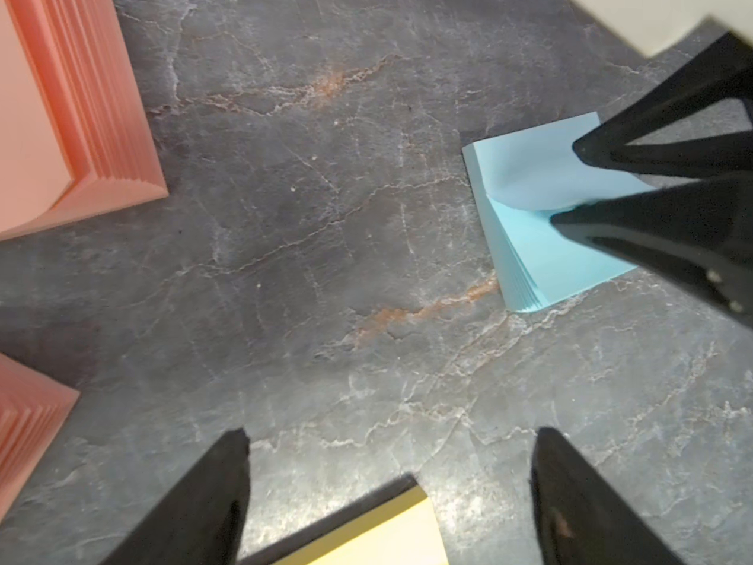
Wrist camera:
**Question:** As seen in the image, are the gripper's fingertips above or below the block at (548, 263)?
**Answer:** below

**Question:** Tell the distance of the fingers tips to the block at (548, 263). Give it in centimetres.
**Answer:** around 11.2 centimeters

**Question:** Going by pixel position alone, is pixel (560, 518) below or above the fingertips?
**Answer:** below

